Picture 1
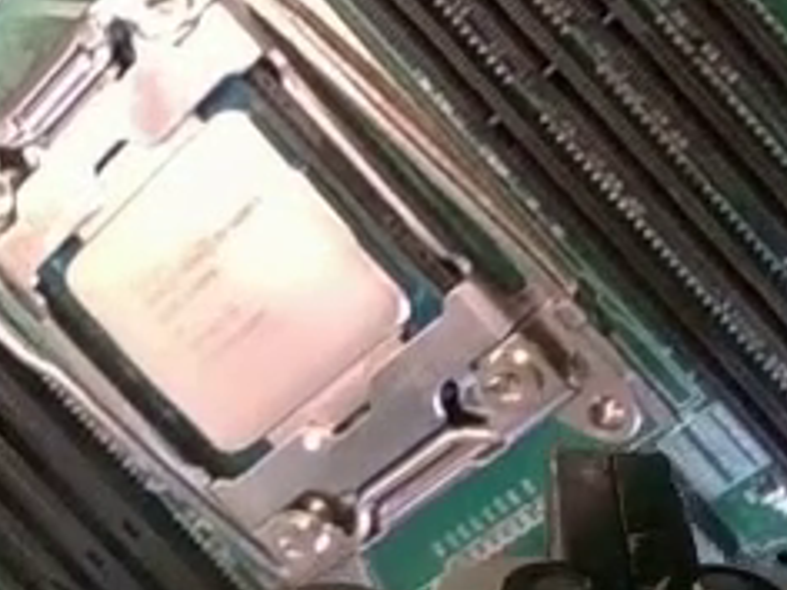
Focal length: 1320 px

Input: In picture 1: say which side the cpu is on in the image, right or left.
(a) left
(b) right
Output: a
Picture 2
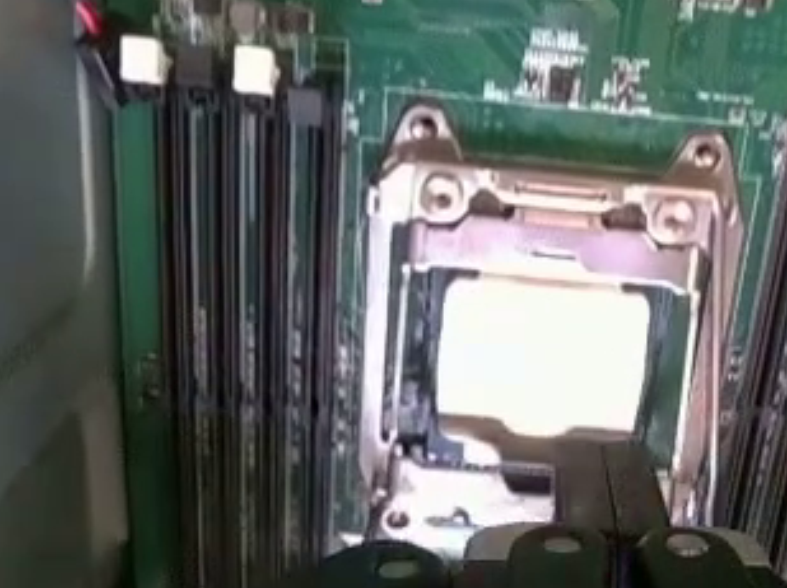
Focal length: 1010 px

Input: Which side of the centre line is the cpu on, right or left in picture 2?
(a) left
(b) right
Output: b
